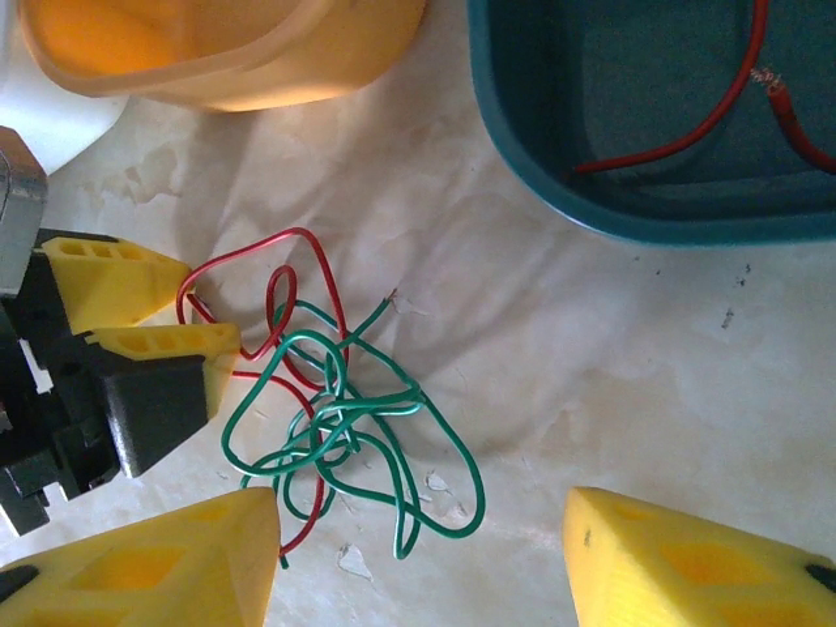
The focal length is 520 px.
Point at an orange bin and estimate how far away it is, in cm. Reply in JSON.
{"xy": [225, 55], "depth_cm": 15.6}
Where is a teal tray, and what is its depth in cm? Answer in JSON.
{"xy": [581, 81], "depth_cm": 17.0}
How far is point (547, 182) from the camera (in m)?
0.117
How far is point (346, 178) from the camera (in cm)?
21.7
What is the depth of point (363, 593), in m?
0.223
